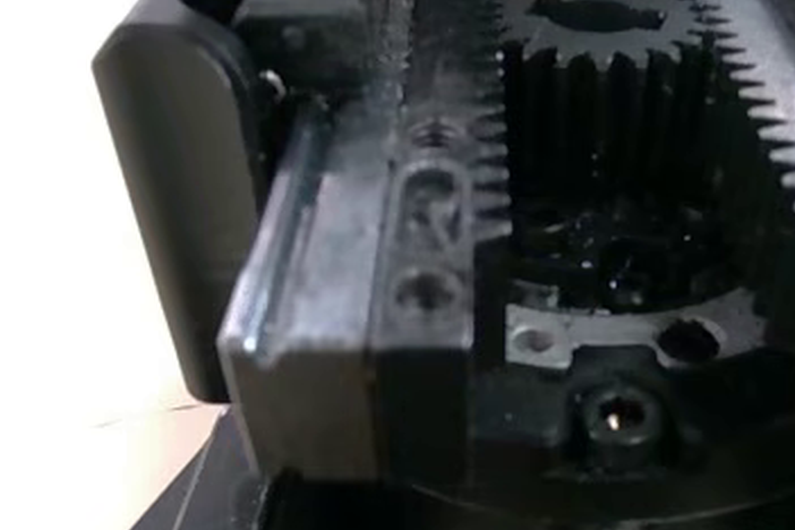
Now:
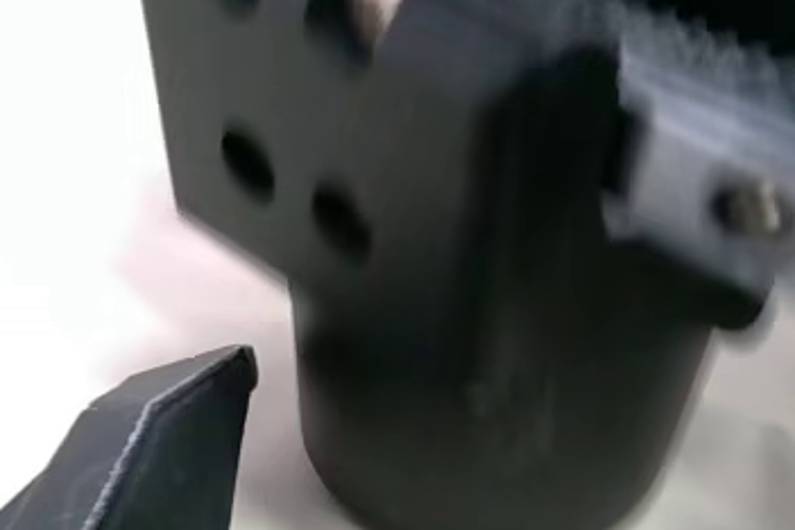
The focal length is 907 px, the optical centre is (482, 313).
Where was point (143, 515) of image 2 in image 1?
on the gripper
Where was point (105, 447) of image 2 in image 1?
on the gripper
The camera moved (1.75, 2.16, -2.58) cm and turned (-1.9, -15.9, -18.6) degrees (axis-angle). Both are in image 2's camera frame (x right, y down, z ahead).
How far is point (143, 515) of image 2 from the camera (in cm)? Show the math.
Match in image 1: it moves with the camera, so can't triangulate
Estimated depth ≈ 6.9 cm
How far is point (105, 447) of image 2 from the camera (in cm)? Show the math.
Match in image 1: it moves with the camera, so can't triangulate
Estimated depth ≈ 7.0 cm
